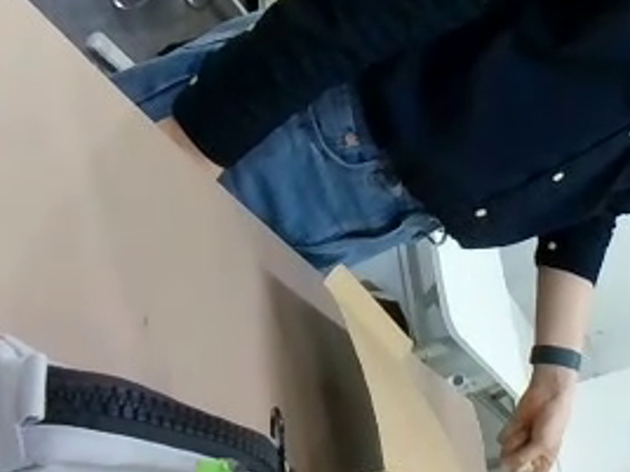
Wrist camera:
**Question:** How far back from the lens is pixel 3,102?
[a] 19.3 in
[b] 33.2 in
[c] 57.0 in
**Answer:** a

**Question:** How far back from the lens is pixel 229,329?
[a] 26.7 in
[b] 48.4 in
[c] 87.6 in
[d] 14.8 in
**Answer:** a

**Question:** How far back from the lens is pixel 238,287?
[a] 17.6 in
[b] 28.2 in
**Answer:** b

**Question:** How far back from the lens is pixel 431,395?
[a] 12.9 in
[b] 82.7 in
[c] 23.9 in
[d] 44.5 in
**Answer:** d

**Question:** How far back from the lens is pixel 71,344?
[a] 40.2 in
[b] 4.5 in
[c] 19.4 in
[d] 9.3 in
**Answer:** c

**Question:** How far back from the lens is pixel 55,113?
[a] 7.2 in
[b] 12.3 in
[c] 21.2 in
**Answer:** c

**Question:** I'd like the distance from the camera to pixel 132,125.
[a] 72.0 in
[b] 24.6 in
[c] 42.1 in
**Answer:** b

